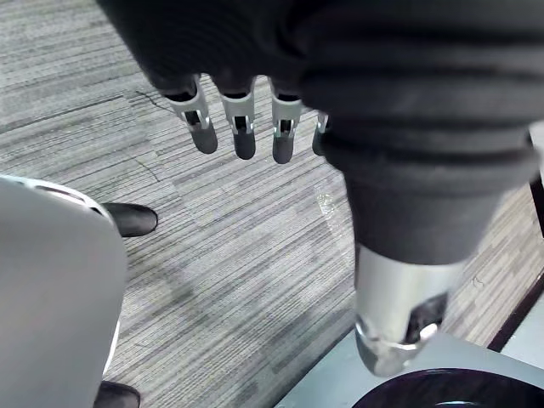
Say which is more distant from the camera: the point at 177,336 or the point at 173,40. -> the point at 177,336
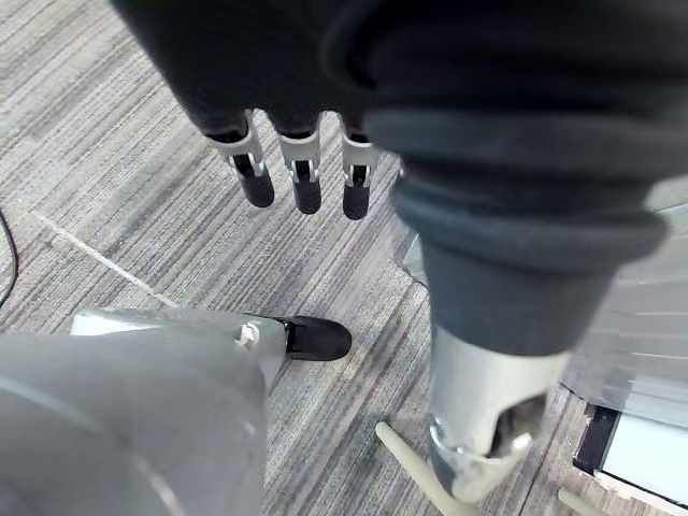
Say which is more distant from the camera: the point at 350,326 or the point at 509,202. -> the point at 350,326
